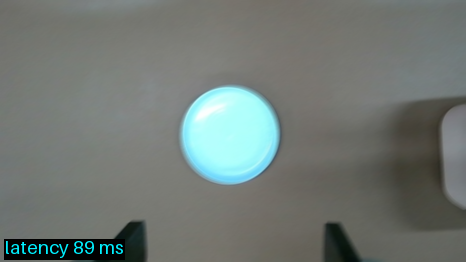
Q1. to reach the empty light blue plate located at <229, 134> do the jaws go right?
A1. no

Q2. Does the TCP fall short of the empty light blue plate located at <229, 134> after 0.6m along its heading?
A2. no

